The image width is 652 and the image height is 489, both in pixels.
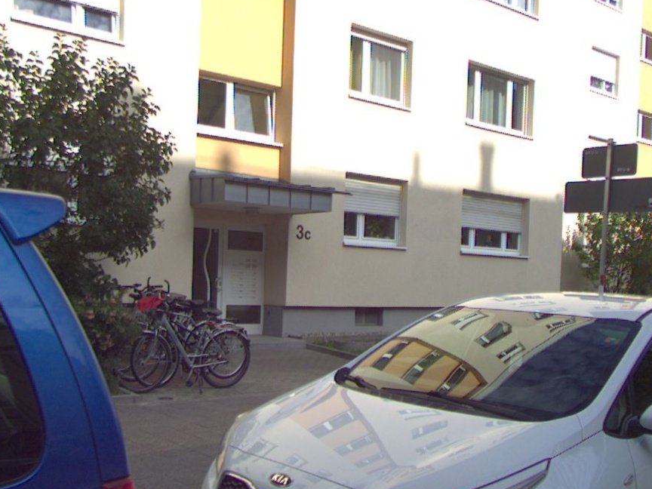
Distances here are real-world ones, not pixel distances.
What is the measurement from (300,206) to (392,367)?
8657 mm

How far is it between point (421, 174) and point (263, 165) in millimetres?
3846

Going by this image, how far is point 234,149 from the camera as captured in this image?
13342 millimetres

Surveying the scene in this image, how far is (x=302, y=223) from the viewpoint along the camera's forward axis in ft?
45.6

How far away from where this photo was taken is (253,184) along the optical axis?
39.0 ft

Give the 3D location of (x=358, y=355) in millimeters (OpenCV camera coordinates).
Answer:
(188, 611, 4261)

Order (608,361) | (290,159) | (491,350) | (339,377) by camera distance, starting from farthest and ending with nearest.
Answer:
(290,159)
(491,350)
(339,377)
(608,361)

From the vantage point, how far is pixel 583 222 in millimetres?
23002

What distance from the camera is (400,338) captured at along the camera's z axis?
437cm

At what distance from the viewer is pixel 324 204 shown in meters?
12.8

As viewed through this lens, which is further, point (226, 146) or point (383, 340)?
point (226, 146)

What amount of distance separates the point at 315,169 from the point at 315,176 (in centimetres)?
11

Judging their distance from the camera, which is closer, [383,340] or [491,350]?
[383,340]

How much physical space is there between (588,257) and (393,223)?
9367 mm

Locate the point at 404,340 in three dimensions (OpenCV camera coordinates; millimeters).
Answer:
(452, 532, 4332)

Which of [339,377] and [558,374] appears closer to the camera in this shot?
[339,377]

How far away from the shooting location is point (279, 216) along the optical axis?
13983mm

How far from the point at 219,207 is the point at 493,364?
8980mm

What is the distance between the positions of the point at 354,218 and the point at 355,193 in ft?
2.02

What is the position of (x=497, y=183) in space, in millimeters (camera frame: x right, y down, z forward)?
(3885, -1314, 17618)

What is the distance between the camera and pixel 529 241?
18.6m

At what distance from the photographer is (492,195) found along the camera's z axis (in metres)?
17.8

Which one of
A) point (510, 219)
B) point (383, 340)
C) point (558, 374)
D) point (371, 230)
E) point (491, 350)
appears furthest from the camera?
point (510, 219)
